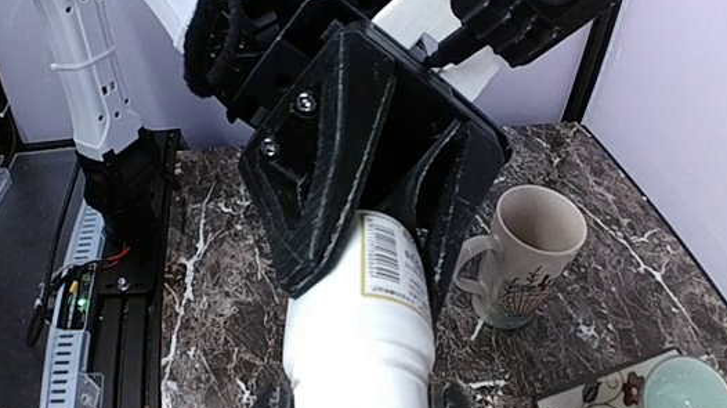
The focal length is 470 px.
Q: As the picture shows it, must the mug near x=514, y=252 be moved right or left so that it lines up with the unmoving gripper?
a: right
b: left
A: b
Q: Taking the white bottle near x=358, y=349 as the reference point, is the mug to the right or to the left in the picture?
a: right
b: left
A: a
Q: Does moving the mug to where the white bottle is mean moving it farther from the camera or closer to the camera?
a: closer
b: farther
A: a
